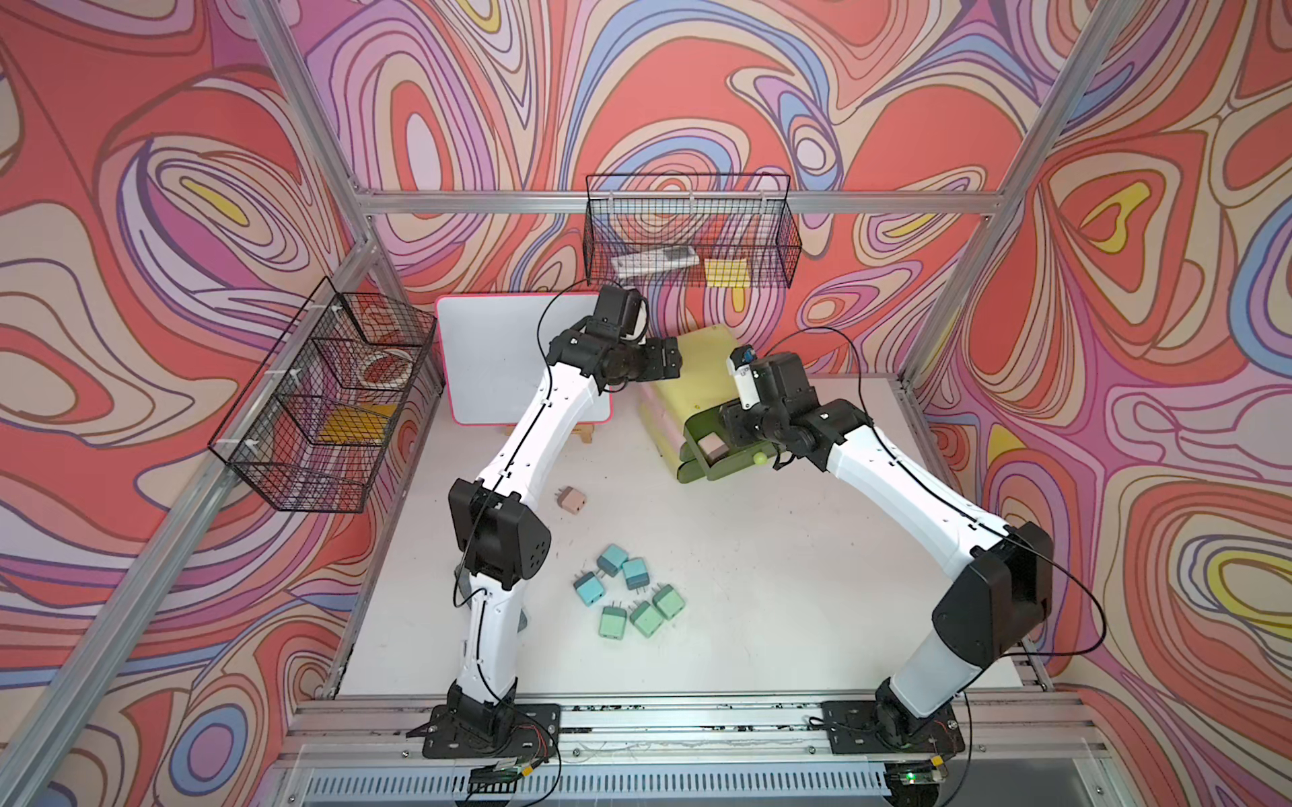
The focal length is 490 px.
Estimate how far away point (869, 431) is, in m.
0.569
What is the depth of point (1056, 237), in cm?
80.7
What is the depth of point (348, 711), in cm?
78.2
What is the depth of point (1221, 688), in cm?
57.9
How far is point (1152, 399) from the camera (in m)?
0.650
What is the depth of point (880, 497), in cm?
53.8
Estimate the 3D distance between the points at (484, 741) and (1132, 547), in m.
0.934
